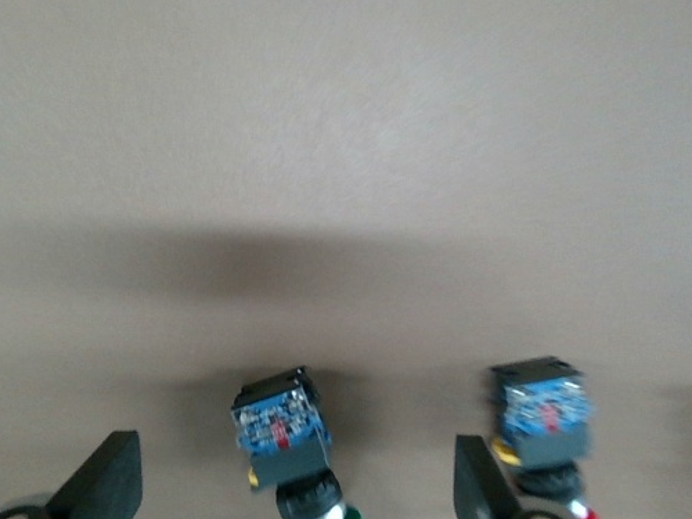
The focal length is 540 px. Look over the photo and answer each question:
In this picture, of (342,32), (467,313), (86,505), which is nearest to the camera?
(86,505)

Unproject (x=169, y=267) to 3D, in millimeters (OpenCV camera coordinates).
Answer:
(-81, 4, 244)

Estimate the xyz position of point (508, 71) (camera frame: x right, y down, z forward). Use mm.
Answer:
(73, -84, 239)

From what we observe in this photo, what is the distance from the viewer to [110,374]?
0.25 m

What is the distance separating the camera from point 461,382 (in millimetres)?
259

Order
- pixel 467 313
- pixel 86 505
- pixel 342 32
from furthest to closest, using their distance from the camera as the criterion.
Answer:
pixel 467 313, pixel 342 32, pixel 86 505

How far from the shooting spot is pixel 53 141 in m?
0.23

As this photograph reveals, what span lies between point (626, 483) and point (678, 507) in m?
0.03

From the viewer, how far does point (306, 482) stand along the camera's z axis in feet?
0.78

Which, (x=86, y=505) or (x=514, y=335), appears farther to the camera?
(x=514, y=335)

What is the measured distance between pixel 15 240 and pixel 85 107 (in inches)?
2.68

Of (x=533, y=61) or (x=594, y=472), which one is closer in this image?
(x=533, y=61)

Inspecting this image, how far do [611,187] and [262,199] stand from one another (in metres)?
0.16

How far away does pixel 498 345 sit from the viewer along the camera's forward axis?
257 millimetres

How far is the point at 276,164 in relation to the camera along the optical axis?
240 mm

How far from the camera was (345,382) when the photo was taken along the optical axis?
0.26 meters

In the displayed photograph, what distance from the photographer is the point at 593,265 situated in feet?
0.83

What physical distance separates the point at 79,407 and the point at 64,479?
3.8 cm

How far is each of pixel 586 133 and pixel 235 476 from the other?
9.12 inches

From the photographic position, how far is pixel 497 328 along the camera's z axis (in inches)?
10.07

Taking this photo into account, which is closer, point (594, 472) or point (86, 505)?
point (86, 505)

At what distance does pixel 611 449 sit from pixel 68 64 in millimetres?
312

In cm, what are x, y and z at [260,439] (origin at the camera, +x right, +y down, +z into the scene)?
(-3.7, 7.8, 23.1)
